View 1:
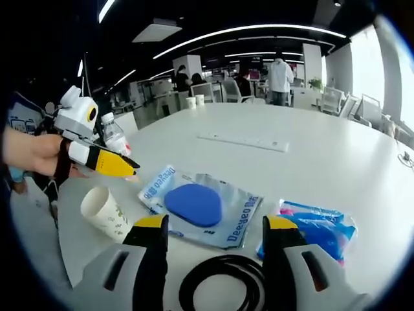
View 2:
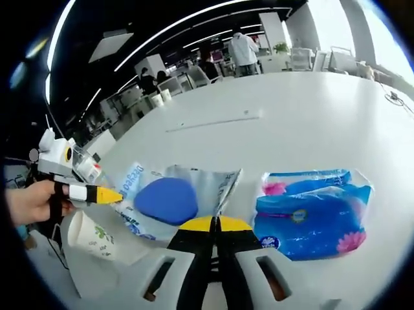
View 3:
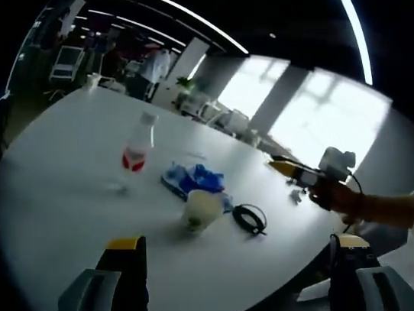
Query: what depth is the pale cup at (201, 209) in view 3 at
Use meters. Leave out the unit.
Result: 0.282
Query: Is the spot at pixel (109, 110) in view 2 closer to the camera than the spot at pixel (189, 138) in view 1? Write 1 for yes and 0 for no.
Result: 0
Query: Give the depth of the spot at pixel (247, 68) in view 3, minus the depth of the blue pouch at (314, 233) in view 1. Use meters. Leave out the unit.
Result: 3.900
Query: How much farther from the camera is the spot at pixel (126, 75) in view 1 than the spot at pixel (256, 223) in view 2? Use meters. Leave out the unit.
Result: 3.778
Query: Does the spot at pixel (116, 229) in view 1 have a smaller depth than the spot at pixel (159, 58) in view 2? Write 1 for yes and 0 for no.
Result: 1
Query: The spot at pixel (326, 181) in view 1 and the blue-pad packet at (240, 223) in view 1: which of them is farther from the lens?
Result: spot at pixel (326, 181) in view 1
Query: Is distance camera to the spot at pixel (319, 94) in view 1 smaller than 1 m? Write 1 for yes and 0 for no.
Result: 0
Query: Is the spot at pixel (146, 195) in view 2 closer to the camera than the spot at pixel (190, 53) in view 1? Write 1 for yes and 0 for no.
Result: 1
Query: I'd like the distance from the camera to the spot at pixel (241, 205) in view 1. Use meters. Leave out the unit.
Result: 0.204
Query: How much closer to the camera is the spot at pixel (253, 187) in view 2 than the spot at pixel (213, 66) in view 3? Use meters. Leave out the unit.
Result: 5.284
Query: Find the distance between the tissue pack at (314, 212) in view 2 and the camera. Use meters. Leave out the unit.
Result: 0.099
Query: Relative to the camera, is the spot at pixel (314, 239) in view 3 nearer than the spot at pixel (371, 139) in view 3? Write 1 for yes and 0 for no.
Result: 1
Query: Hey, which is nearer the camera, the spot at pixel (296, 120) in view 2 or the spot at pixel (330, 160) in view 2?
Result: spot at pixel (330, 160) in view 2
